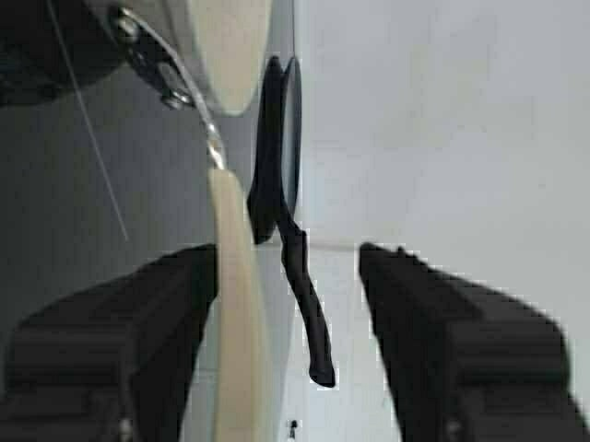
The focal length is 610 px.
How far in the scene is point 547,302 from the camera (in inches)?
36.97
